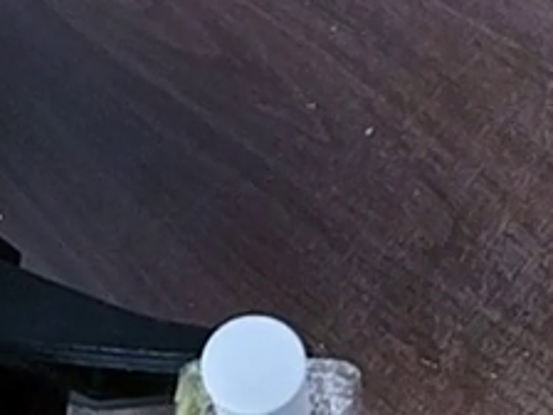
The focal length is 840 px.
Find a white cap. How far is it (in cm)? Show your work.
Pixel: (255, 359)
Edges: (207, 387), (308, 381)
Size in the image = √((308 − 207)² + (387 − 381)²) = 101 px
Real size ≈ 1.5 cm
Distance = focal length × real size ÷ size in the image = 840 × 1.5 ÷ 101 = 12.5 cm
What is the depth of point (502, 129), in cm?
41.0
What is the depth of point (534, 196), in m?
0.387
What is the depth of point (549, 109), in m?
0.402
